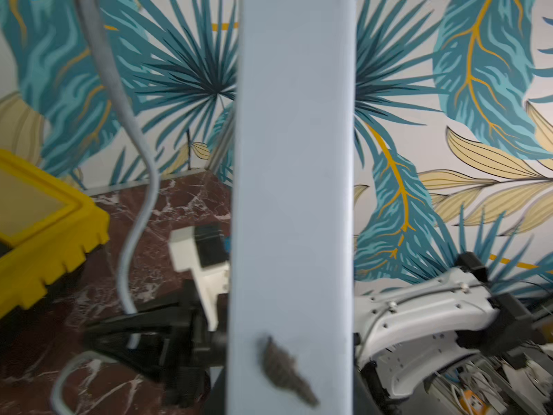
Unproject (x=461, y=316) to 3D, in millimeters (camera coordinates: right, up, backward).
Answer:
(235, -129, -283)

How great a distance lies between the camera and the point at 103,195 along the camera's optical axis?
579mm

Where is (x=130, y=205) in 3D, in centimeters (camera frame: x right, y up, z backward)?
(-36.5, 0.5, -60.2)

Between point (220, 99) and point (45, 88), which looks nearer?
point (45, 88)

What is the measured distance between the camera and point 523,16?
18.54 inches

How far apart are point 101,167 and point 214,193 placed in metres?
0.323

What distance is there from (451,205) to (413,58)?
0.380m

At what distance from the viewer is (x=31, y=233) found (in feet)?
0.917

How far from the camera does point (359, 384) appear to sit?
61mm

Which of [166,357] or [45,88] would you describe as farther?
[45,88]

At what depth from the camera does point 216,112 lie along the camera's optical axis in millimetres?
776

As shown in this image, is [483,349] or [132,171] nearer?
[483,349]

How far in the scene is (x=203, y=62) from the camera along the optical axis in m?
0.614

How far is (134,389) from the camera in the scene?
1.219ft

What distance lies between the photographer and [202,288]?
22.4 centimetres

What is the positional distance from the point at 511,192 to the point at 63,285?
0.951 meters

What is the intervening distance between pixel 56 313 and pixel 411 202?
0.812 metres

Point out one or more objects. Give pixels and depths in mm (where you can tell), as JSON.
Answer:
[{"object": "long white power strip", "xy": [293, 179], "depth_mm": 51}, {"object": "grey-white cord", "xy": [152, 181]}]
